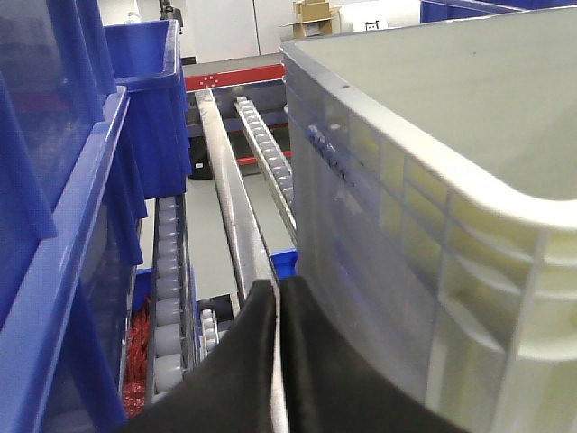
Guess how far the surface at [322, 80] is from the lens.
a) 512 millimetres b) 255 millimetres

b)

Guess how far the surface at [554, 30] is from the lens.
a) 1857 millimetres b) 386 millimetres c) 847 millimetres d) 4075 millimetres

b)

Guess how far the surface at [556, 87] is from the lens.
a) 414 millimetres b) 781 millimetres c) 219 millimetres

a)

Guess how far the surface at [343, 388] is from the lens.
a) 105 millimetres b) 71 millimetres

b)

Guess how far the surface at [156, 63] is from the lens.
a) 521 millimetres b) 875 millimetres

b)

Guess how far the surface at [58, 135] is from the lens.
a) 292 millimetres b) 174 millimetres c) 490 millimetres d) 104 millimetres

a)

